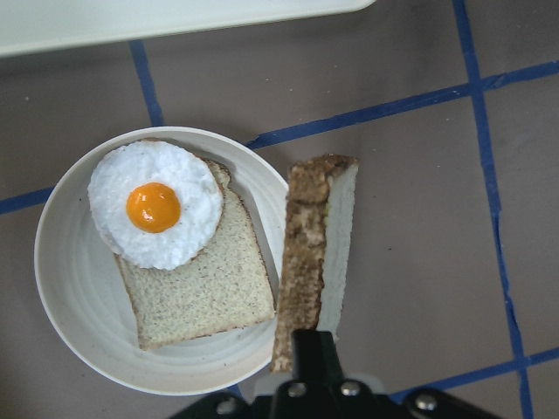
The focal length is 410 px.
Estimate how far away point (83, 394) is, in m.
0.328
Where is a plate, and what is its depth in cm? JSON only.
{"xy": [58, 287], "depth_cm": 29.7}
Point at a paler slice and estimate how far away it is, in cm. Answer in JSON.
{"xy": [202, 296], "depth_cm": 30.5}
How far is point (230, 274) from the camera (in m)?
0.303
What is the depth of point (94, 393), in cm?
32.9
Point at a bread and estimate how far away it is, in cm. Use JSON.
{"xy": [307, 254], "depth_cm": 15.4}
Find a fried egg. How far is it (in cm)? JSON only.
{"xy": [157, 210], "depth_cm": 27.8}
